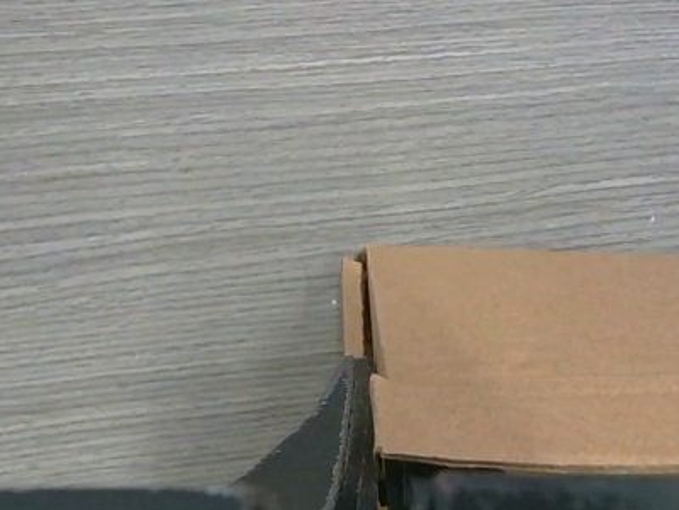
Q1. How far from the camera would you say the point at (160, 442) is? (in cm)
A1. Close to 18.4cm.

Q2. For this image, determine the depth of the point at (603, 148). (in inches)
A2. 8.5in, roughly.

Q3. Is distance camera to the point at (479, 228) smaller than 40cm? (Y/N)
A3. Y.

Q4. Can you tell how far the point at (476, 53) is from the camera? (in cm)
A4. 22.6cm from the camera.

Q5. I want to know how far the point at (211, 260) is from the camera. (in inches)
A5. Estimated at 7.9in.

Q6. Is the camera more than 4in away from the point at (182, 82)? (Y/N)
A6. Y.

